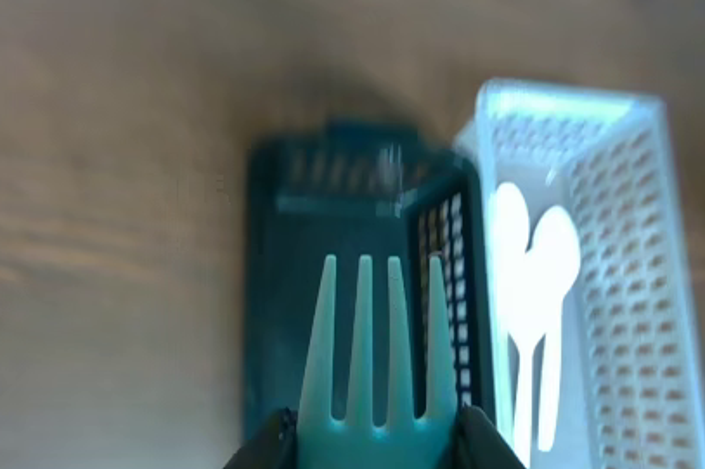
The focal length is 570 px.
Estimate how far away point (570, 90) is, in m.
0.453
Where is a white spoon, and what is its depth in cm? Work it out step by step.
Location: (556, 248)
Edges: (545, 451), (557, 207)
Apparent size = √((557 - 545)² + (451 - 207)²) = 244 px
Actual size ≈ 17.3 cm
Depth = focal length · actual size / apparent size = 570 · 17.3 / 244 = 40.4 cm
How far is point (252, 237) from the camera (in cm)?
35.8
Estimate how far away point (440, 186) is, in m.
0.344
